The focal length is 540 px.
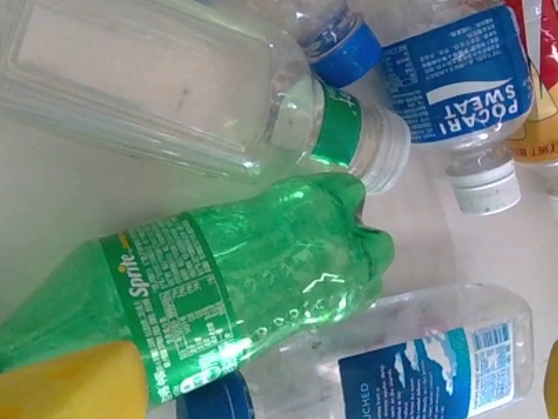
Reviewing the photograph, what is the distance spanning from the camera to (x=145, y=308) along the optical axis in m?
0.172

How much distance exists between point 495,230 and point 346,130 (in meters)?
0.135

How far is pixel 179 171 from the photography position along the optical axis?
23.2cm

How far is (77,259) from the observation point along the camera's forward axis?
18.2 cm

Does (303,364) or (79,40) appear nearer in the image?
(79,40)

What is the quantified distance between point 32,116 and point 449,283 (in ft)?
0.709

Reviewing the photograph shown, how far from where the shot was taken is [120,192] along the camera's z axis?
0.733ft

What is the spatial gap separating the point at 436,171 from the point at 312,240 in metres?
0.110

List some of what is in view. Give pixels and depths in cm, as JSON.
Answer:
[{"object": "Sprite bottle", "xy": [211, 292], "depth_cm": 17.9}, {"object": "blue-cap bottle", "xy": [369, 382], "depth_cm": 20.9}]

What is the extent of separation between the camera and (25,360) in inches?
6.93

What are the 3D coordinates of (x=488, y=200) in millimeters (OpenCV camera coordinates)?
(96, -4, 241)

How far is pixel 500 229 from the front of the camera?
0.298 meters

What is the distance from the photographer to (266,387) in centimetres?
21.3

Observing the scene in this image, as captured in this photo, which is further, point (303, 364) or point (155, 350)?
point (303, 364)

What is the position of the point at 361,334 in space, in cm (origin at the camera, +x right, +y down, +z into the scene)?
(3.4, 5.0, 22.1)

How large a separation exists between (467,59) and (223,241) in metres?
0.121

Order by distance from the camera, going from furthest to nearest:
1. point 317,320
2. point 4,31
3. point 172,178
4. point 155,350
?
point 172,178
point 317,320
point 155,350
point 4,31

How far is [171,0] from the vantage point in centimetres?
17.3
